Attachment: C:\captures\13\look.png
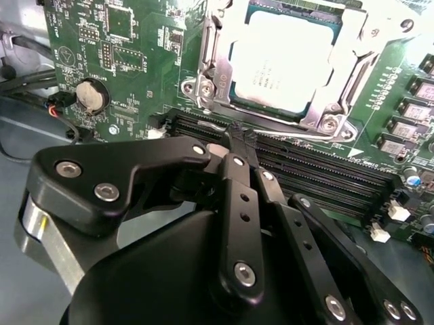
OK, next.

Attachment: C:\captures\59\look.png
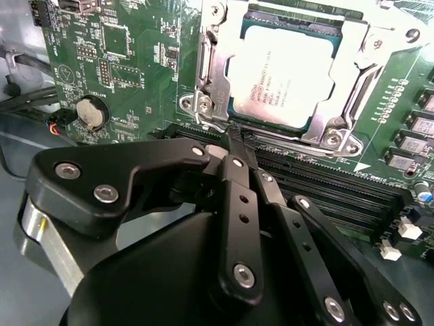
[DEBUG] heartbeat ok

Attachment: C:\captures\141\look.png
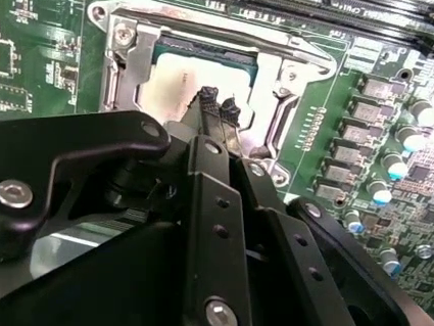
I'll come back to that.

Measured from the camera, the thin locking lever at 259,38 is 16.1 cm away.
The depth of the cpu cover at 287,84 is 16.7 cm.
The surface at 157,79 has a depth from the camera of 16.6 cm.
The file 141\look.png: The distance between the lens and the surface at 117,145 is 9.7 cm.
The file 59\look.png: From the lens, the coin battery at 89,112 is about 17.6 cm away.
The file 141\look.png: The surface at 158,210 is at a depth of 10.9 cm.
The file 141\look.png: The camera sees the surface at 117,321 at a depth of 6.3 cm.
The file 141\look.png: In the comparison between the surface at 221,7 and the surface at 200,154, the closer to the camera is the surface at 200,154.
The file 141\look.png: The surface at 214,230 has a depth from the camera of 8.3 cm.
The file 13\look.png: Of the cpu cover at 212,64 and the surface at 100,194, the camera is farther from the cpu cover at 212,64.
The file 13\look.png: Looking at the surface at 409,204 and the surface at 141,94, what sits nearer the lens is the surface at 409,204.
